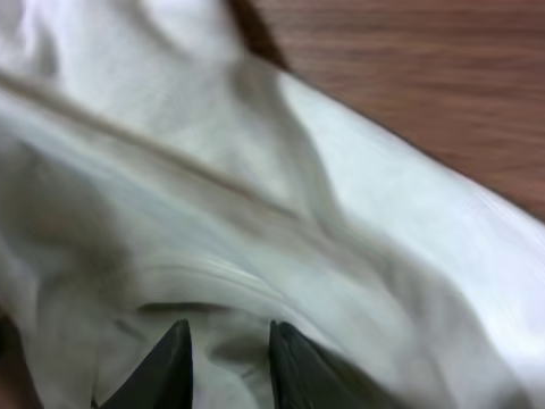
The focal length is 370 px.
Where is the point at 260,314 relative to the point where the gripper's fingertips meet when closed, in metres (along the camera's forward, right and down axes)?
(0.012, 0.005, -0.003)

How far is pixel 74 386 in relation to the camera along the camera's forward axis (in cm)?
14.1

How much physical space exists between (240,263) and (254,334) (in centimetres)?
2.2

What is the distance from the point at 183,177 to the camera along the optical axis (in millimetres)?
109

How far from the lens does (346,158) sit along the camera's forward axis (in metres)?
0.097

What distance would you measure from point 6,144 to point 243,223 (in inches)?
3.92

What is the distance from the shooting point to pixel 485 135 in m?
0.084

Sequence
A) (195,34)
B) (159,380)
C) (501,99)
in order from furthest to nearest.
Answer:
(195,34)
(501,99)
(159,380)

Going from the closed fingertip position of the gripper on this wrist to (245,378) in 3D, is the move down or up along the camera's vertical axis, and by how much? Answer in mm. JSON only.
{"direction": "down", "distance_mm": 17}

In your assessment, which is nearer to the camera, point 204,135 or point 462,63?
point 462,63

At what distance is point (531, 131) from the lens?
8.1cm

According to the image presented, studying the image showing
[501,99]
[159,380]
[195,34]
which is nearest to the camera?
[159,380]

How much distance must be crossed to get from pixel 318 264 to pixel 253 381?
0.138ft

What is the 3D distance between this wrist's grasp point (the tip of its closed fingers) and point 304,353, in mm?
26

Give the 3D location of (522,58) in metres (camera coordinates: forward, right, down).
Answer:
(0.080, 0.051, -0.030)

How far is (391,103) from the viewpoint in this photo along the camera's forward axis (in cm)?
9.0

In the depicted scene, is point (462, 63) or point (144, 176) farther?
point (144, 176)

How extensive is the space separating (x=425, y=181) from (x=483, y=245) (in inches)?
0.76

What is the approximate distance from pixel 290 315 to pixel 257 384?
0.082 ft

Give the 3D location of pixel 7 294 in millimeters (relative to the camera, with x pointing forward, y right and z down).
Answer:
(138, -106, 36)

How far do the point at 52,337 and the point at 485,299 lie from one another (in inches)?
5.87

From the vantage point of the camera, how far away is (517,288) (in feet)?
0.286

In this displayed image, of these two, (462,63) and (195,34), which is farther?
(195,34)

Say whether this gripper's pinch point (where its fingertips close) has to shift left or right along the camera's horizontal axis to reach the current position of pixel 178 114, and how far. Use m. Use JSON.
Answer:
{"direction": "left", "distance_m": 0.020}

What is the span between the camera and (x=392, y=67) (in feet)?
0.293

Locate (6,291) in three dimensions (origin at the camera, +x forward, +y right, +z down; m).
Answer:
(0.137, -0.106, 0.035)

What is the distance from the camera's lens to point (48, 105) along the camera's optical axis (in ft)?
0.402
